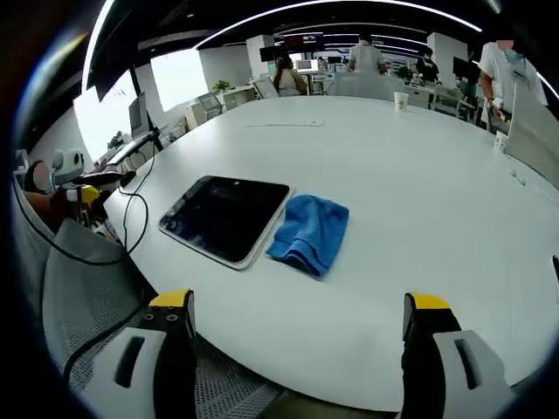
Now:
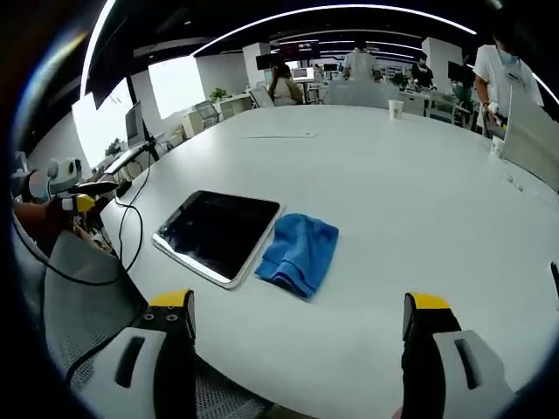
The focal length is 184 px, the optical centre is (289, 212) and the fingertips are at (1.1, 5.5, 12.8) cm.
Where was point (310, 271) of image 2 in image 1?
[322, 249]
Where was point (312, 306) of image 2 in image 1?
[324, 285]
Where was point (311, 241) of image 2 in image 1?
[322, 221]
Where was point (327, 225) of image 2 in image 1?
[338, 205]
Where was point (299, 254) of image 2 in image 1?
[311, 233]
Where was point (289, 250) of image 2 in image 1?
[301, 230]
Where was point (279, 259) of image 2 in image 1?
[290, 239]
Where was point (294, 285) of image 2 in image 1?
[307, 263]
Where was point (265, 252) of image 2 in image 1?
[276, 232]
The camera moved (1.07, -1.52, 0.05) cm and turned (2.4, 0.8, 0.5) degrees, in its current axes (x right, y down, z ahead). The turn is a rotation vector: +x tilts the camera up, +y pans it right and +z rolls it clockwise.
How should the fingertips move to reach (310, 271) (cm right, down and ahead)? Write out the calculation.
Match in image 1: (322, 249)
Lens distortion: too large to triangulate
Depth by eye: about 19.7 cm
Right of the camera: about 2.4 cm
Down from the camera: about 6.5 cm
Offset = (right, down, depth) - fingertips = (2.4, 6.5, 19.7) - (1.1, 5.5, 12.8) = (1.3, 1.0, 6.9) cm
Between the fingers? no
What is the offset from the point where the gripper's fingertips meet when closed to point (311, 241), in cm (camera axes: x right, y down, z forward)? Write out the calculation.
Match in image 1: (322, 221)
Lens distortion: small
Corrected for the turn = (322, 221) rotated by (-2.4, -0.8, -0.5) degrees = (320, 228)
Parallax in y = 228 - 241 = -13 px
Pixels from centre = 228 - 212 = 16 px
Depth = (focal length * move down - pixels from centre * move ahead) / parallax = (184 * (-1.52) - 16 * 0.05) / (-13) = (-279.68 - 0.8) / (-13) = -280.48 / (-13) = 21.6 cm
Right of the camera = (x - centre x) * depth / focal length = (311 - 289) * 21.6 / 184 = 2.6 cm
Down from the camera = (y - centre y) * depth / focal length = (241 - 212) * 21.6 / 184 = 3.4 cm
Offset = (right, down, depth) - fingertips = (2.6, 3.4, 21.6) - (1.1, 5.5, 12.8) = (1.5, -2.1, 8.8) cm
Between the fingers? no
